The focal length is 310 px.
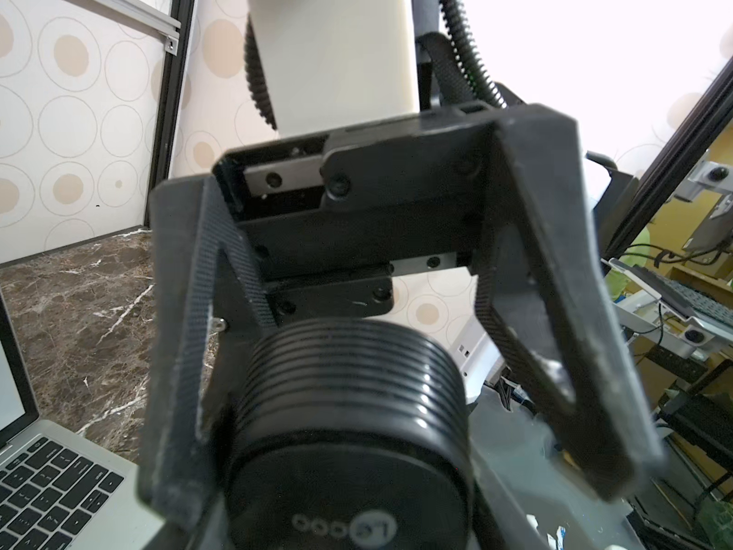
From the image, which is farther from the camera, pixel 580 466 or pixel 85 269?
pixel 85 269

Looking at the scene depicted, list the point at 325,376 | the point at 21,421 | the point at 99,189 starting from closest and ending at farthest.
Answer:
the point at 325,376, the point at 21,421, the point at 99,189

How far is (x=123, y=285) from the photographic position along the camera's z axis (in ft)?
1.81

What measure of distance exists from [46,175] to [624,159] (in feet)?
3.58

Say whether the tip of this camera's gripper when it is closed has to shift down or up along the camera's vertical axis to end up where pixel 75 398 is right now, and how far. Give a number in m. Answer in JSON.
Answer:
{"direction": "down", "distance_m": 0.096}

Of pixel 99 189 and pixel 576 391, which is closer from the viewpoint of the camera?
pixel 576 391

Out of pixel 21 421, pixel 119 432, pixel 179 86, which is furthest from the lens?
pixel 179 86

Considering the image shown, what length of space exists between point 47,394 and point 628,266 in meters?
0.96

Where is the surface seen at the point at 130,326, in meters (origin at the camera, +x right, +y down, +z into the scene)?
(-0.394, 0.080, 0.486)

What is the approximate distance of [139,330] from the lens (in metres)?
0.49

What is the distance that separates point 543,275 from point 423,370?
3.3 cm

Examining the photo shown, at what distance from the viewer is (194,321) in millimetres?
68

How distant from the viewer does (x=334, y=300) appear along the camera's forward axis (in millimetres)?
123

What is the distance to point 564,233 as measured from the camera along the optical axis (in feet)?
0.23

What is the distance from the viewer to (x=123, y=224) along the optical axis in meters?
0.72

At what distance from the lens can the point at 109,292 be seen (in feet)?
1.71

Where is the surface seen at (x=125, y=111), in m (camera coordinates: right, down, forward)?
(-0.511, -0.324, 0.615)

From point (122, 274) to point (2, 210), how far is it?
0.19 m

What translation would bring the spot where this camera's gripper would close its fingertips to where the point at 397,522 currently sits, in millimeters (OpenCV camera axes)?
(13, -5, -35)

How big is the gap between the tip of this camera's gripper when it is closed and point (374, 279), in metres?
0.06

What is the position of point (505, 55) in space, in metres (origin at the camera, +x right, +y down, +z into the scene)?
(0.264, -0.393, 0.609)

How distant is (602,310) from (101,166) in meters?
0.85

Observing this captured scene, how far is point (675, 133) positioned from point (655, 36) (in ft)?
0.54

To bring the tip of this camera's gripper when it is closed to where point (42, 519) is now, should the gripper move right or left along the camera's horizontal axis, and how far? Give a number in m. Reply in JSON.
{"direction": "left", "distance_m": 0.293}

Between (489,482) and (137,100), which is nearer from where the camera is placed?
(489,482)

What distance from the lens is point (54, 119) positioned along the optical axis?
19.49 inches

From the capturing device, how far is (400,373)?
2.52 inches
